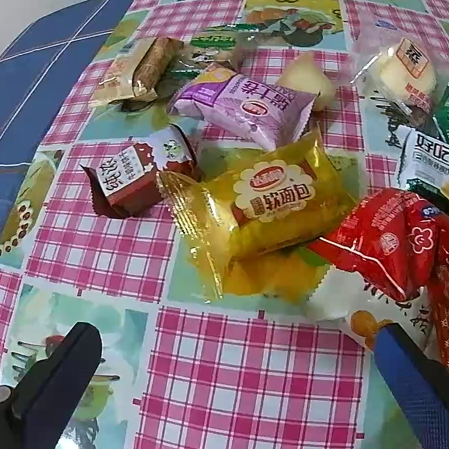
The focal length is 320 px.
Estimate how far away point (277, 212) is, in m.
0.155
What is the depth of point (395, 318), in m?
0.148
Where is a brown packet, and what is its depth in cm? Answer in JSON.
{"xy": [140, 61], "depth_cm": 23.9}
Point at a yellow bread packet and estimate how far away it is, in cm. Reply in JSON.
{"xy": [285, 196], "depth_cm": 15.2}
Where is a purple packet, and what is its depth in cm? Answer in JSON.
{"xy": [271, 116], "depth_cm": 19.6}
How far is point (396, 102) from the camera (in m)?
0.214
